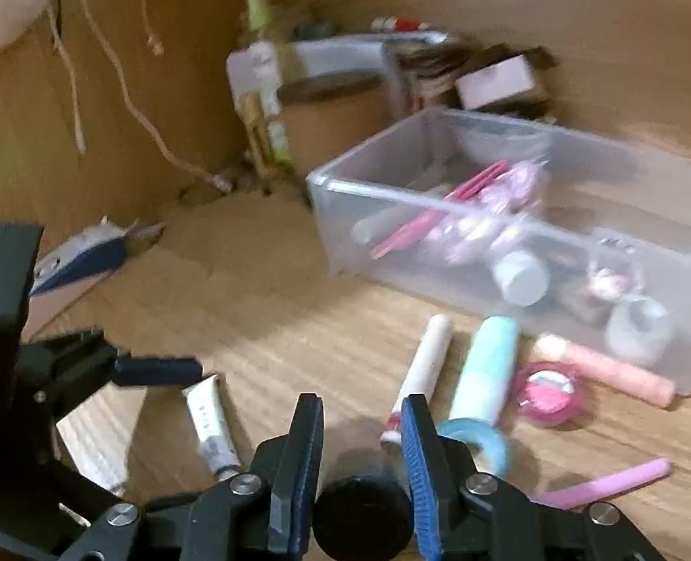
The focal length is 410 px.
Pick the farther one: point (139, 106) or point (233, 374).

Point (139, 106)

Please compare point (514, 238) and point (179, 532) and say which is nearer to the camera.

Point (179, 532)

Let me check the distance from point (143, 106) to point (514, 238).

Approx. 0.410 m

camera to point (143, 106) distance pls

Approx. 0.387 m

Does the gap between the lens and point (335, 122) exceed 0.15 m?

Yes

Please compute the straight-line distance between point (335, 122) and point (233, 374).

Approx. 0.201 m

